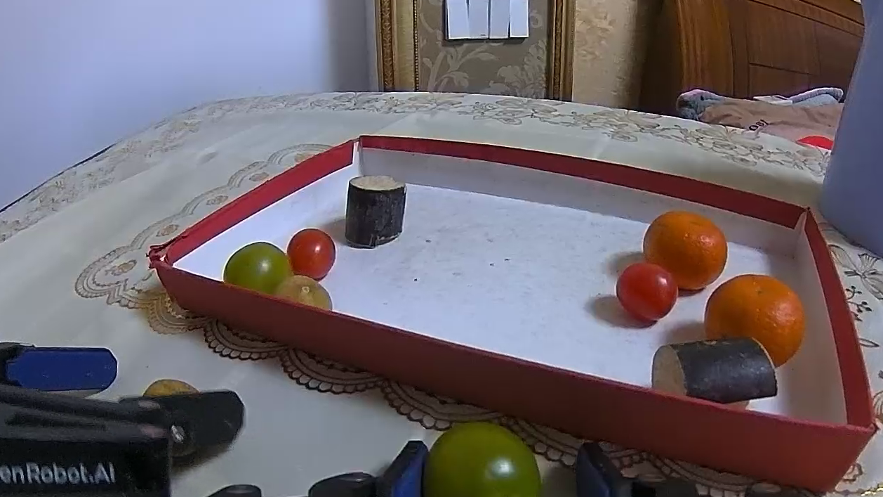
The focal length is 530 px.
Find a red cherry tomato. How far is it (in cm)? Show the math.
Pixel: (646, 289)
Edge pixels: (625, 269), (668, 311)
Span in the image = sqrt((668 - 625)**2 + (311 - 269)**2) = 60 px
Physical span ~ 2.7 cm
Distance from the camera = focal length * physical span / span in the image = 530 * 2.7 / 60 = 23.9 cm
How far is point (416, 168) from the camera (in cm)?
35.3
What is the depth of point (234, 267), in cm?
22.0
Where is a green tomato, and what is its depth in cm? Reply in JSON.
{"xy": [483, 479], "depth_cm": 12.2}
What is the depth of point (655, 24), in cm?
105.5
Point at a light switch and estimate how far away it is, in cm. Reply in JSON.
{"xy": [479, 3], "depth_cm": 86.4}
